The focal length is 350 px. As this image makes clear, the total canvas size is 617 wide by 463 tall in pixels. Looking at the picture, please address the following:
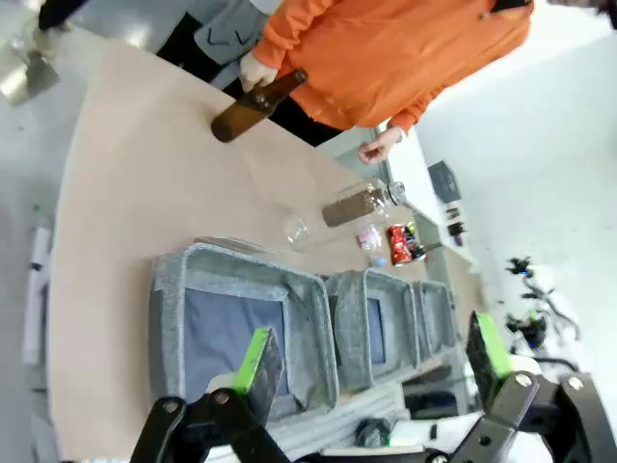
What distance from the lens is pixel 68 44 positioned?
1246mm

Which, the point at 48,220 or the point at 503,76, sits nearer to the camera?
the point at 48,220

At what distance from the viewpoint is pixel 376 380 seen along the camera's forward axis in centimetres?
64.8

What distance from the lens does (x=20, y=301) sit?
0.899 m

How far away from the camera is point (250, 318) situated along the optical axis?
51.6 centimetres

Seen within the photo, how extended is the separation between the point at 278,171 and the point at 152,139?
0.289 m

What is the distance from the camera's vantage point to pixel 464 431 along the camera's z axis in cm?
84.3

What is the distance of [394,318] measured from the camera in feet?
2.752

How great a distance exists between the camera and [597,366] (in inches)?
92.98

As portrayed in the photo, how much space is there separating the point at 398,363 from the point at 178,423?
0.795 meters

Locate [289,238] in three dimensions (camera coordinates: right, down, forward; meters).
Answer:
(-0.036, 0.004, 0.667)

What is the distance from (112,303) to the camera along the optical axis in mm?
356

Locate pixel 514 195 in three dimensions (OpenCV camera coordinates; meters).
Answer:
(2.194, -0.441, 3.268)

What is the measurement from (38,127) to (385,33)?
4.427ft

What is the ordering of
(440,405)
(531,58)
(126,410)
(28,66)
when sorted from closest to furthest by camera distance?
(126,410)
(28,66)
(440,405)
(531,58)

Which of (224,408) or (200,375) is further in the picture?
(200,375)

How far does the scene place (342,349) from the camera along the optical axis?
1.958ft

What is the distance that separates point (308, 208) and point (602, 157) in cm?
362.0

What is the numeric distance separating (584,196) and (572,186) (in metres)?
0.172

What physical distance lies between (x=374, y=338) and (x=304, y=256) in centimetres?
28.0

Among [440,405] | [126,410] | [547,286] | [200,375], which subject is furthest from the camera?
[440,405]

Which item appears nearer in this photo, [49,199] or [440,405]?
[49,199]

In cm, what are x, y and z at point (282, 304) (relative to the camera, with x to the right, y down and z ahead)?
(-4.3, 11.3, 57.7)
